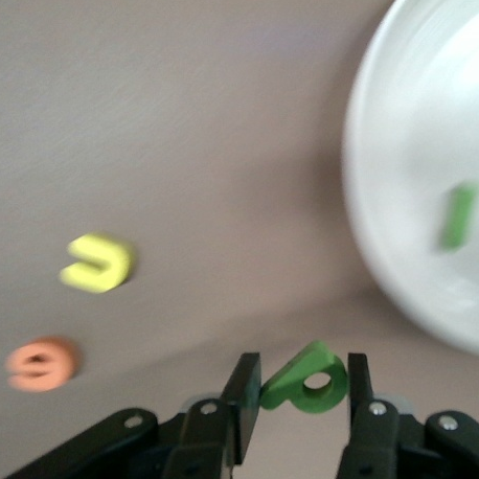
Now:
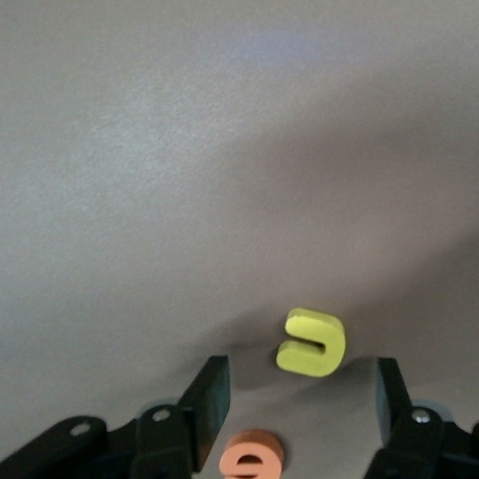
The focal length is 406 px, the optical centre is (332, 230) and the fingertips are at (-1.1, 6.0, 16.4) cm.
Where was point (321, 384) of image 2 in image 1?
[108, 298]
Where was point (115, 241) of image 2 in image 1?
out of view
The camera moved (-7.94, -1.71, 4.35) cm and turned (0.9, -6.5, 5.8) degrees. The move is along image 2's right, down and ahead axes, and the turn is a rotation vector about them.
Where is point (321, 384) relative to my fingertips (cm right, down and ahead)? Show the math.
Same point in image 1: (108, 298)
Lens distortion: small
Corrected for the turn = (108, 298) rotated by (-0.9, 6.5, -5.8) degrees = (172, 320)
Disparity in x = 172 - 321 = -149 px
Pixels from centre = 172 - 332 = -160 px
Depth = (focal length * move right - pixels from centre * move ahead) / disparity = (406 * (-7.94) - (-160) * 4.35) / (-149) = (-3223.64 - (-696)) / (-149) = -2527.64 / (-149) = 17.0 cm
Right of the camera = (x - centre x) * depth / focal length = (321 - 332) * 17.0 / 406 = -0.5 cm
Down from the camera = (y - centre y) * depth / focal length = (384 - 230) * 17.0 / 406 = 6.4 cm
From the fingertips = (right, down, depth) - fingertips = (-0.5, 6.4, 17.0) - (-1.1, 6.0, 16.4) = (0.6, 0.4, 0.6) cm
Between the fingers? yes
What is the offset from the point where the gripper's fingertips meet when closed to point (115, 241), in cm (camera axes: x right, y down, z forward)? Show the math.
Same point in image 1: out of view, so can't triangulate
Estimated depth ~ 15.1 cm
Right of the camera = (x - centre x) * depth / focal length = (115 - 332) * 15.1 / 406 = -8.1 cm
Down from the camera = (y - centre y) * depth / focal length = (241 - 230) * 15.1 / 406 = 0.4 cm
From the fingertips = (right, down, depth) - fingertips = (-8.1, 0.4, 15.1) - (-1.1, 6.0, 16.4) = (-7.0, -5.6, -1.3) cm
Between the fingers? no
